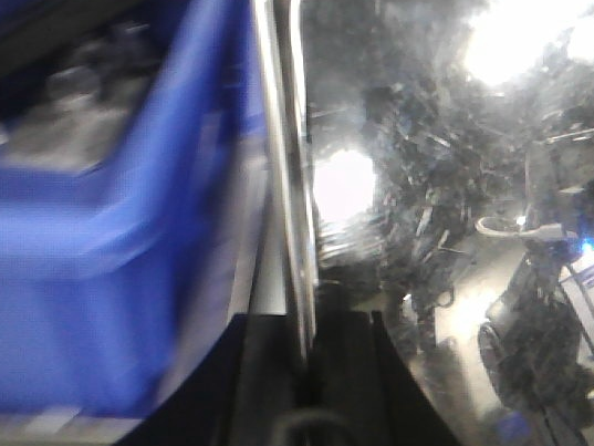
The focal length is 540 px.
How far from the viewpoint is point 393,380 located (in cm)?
8.9

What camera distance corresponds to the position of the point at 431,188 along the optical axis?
0.140 meters

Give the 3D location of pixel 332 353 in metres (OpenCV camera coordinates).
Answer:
(0.006, 0.023, 0.096)

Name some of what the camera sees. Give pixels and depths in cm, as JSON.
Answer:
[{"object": "silver tray", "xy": [465, 170], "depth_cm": 14.0}, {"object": "blue bin", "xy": [79, 227], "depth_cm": 23.2}]

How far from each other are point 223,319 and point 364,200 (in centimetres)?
26.2

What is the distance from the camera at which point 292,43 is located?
0.116 m

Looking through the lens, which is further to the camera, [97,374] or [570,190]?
[97,374]

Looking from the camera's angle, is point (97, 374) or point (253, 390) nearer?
point (253, 390)

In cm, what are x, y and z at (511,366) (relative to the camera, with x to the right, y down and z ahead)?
(6.6, 4.4, 17.1)

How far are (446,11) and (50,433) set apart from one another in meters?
0.335

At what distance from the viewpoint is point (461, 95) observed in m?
0.130

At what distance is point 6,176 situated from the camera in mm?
502

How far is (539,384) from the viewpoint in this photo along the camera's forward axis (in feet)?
0.572

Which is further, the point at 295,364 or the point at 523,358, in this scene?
the point at 523,358

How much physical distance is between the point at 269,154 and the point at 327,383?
0.166ft

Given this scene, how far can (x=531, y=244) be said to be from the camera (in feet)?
0.511

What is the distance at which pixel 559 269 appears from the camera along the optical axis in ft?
0.528
